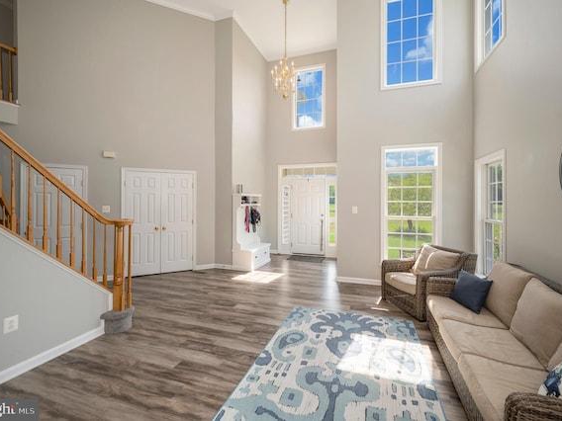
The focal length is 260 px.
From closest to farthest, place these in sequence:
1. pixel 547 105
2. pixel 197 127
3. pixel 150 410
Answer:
pixel 150 410 < pixel 547 105 < pixel 197 127

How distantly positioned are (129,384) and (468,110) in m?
5.43

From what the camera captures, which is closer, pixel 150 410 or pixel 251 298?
pixel 150 410

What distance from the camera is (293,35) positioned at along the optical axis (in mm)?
6105

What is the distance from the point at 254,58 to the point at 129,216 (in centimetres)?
481

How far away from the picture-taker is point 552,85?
213 cm

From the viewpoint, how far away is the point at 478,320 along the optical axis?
222cm

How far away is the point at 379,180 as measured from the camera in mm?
4358

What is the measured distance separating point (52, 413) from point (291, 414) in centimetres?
160

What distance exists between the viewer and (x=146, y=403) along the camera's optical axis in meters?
1.84

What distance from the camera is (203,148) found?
18.3ft

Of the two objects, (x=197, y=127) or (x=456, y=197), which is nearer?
(x=456, y=197)

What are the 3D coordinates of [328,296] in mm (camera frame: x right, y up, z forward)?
(731, -1310, 3840)

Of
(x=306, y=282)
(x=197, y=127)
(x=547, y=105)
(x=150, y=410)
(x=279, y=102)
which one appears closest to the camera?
(x=150, y=410)

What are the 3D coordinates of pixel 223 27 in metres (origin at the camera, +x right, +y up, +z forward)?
(-1.24, 3.97, 5.55)

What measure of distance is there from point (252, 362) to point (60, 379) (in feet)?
5.01

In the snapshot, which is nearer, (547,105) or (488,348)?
(488,348)

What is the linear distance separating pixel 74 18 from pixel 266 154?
4.47 m

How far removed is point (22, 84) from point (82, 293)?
3.84 m

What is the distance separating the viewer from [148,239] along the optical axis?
5128 mm

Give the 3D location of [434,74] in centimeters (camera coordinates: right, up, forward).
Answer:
(253, 223, 412)

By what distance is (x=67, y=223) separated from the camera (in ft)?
14.8

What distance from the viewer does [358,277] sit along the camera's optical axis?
453cm
